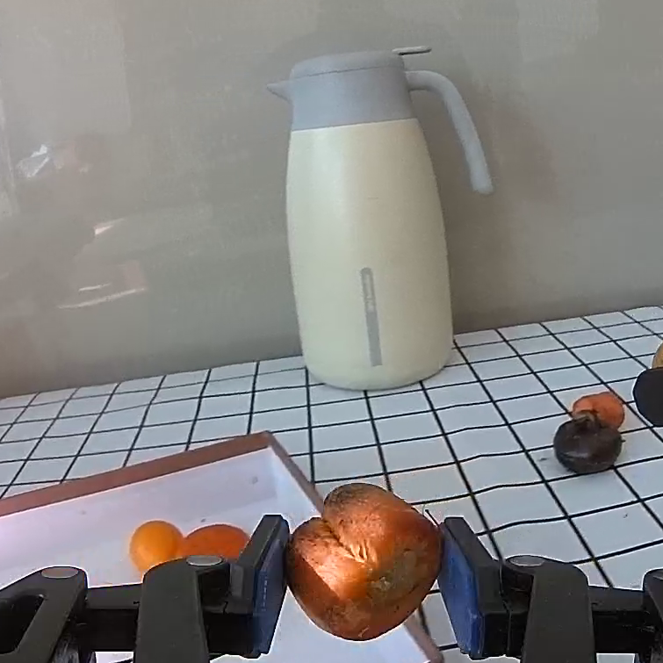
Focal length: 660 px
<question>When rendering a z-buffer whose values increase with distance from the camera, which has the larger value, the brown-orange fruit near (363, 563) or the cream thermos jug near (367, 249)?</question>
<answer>the cream thermos jug</answer>
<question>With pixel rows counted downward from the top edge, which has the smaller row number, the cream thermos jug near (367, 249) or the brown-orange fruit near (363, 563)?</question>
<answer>the cream thermos jug</answer>
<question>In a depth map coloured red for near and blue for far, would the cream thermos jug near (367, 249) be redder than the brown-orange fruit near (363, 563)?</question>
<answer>no</answer>
